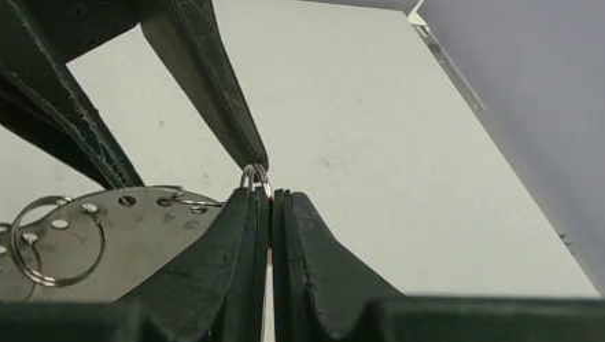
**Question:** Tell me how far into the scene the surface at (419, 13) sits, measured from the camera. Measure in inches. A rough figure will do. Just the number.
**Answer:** 38

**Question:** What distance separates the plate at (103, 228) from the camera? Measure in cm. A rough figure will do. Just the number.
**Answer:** 15

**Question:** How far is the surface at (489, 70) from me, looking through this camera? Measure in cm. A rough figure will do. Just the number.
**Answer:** 87

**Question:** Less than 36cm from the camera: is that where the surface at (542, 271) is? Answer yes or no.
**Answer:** no

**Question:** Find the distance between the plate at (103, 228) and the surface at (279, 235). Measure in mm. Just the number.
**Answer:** 55

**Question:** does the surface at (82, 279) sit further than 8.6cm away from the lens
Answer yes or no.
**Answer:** yes

